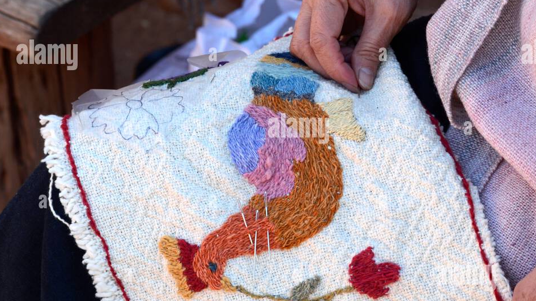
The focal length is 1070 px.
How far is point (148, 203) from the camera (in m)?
0.753
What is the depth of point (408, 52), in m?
0.872
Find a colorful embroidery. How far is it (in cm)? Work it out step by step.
Position in the image: (281, 189)
Opposite edges: (261, 297), (303, 63)
Size in the image = √((303 - 261)² + (297 - 63)²) = 238 px
Actual size ≈ 17.0 cm
Distance = focal length · actual size / size in the image = 1070 · 17.0 / 238 = 76.4 cm
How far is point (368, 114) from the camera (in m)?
0.791
